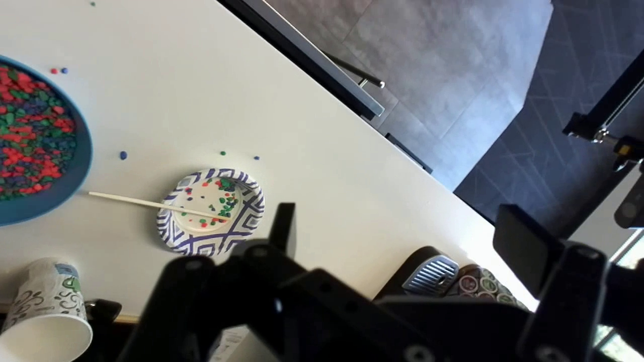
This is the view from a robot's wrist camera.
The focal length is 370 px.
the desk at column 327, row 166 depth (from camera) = 61.9 centimetres.
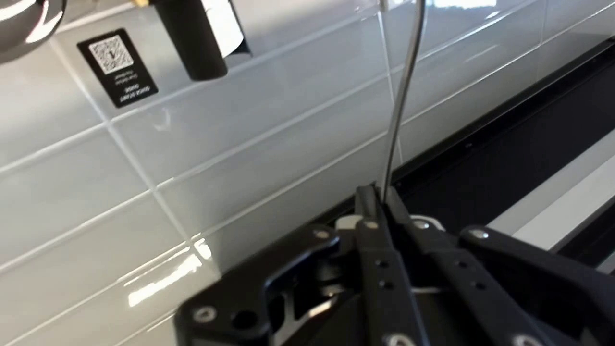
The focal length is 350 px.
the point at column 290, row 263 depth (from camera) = 10.4 centimetres.
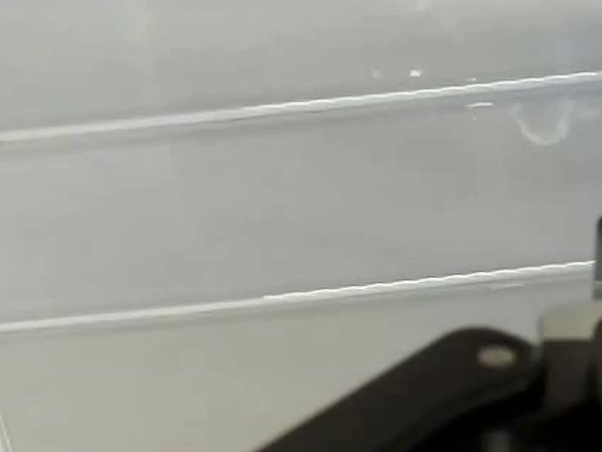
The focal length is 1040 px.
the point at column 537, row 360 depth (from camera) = 12.1 centimetres.
